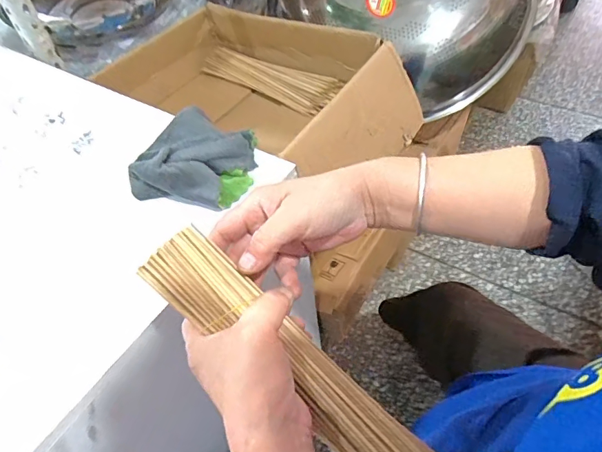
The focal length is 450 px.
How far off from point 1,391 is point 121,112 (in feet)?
1.230

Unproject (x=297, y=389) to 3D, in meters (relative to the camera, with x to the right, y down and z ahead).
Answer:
(-0.002, 0.111, 0.308)

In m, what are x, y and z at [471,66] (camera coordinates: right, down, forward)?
(0.366, -0.343, 0.975)

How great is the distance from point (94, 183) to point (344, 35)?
456mm

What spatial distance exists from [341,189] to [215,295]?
4.58 inches

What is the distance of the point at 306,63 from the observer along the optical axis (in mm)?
844

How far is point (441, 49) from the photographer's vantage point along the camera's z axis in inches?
37.05

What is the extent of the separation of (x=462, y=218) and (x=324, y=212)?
0.356ft

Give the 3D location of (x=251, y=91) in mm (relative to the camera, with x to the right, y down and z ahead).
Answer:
(-93, -253, 857)

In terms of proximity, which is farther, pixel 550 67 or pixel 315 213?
pixel 550 67

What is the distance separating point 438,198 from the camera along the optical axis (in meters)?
0.341

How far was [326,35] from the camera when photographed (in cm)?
76.0

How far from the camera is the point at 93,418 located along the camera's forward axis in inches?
15.49

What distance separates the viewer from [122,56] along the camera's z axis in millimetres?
833

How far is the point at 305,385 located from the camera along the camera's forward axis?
0.309 meters

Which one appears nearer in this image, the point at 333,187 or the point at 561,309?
the point at 333,187

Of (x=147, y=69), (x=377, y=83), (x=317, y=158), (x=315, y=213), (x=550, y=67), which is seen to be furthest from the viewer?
(x=550, y=67)

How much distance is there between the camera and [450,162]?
347 millimetres

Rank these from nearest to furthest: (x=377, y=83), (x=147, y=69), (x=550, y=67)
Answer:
(x=377, y=83) < (x=147, y=69) < (x=550, y=67)

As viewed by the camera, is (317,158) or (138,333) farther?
(317,158)

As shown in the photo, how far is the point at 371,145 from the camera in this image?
67.5 centimetres

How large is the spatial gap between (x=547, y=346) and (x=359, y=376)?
0.598m

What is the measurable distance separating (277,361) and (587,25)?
216.8 cm
